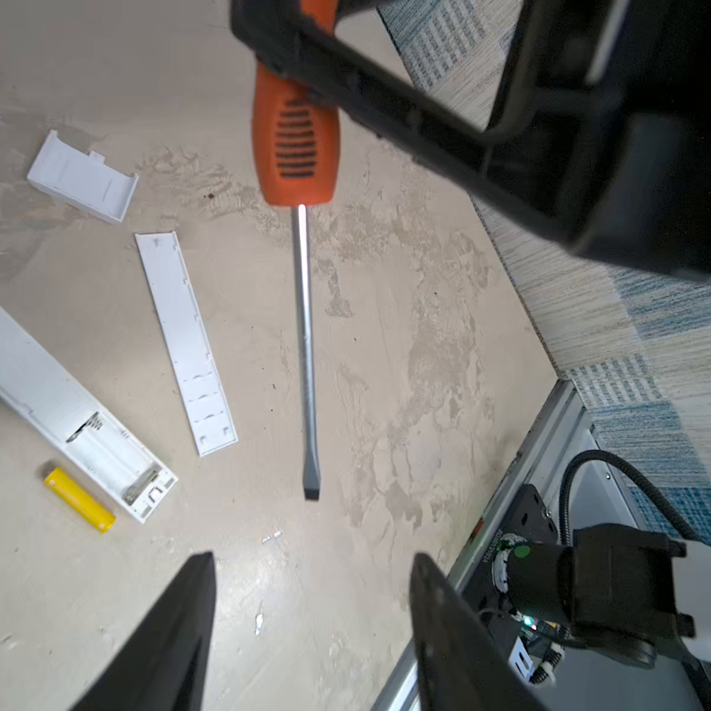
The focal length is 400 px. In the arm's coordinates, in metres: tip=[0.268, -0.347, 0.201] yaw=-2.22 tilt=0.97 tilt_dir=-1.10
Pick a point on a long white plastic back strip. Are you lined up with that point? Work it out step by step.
Long white plastic back strip: at (186, 344)
Where the gripper would land if lowered straight down: (138, 539)
Offset right in the picture ≈ 0.014 m
Offset up in the picture ≈ 0.117 m
Picture right, in the arm's axes = (cos(yaw), sin(yaw)) = (cos(-2.22), sin(-2.22)) = (-0.605, -0.797)
Picture up, in the arm's axes = (-sin(yaw), cos(yaw)) = (0.797, -0.605)
Move = offset right × picture right + offset up × picture up = 0.014 × (-0.605, -0.797) + 0.117 × (0.797, -0.605) = (0.085, -0.082) m
Target = tip + move = (0.268, -0.347) + (0.085, -0.082) = (0.353, -0.429) m
Length of the move = √(0.085² + (-0.082)²) = 0.118 m
Lined up (within 0.02 m)? 0.118 ≥ 0.02, so no
